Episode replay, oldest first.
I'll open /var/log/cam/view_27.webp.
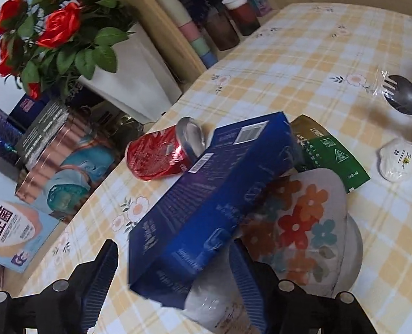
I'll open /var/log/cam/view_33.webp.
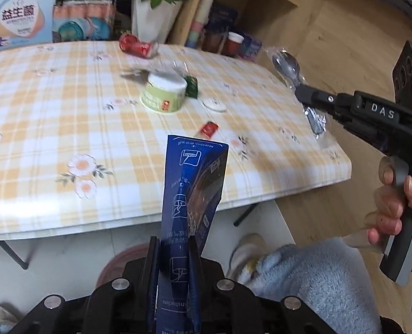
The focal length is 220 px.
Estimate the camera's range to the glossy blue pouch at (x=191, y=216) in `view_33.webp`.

approx. 11.0 cm

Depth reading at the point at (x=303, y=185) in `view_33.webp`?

approx. 44.6 cm

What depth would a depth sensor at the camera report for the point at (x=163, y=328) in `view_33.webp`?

approx. 9.7 cm

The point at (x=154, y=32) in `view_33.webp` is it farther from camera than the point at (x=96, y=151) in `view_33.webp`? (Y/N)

Y

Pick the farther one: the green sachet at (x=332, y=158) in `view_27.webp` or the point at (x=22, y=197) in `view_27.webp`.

the point at (x=22, y=197) in `view_27.webp`

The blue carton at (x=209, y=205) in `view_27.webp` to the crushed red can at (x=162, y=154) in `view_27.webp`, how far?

approx. 15.5 cm

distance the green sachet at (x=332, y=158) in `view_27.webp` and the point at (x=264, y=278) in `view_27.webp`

approx. 15.0 cm

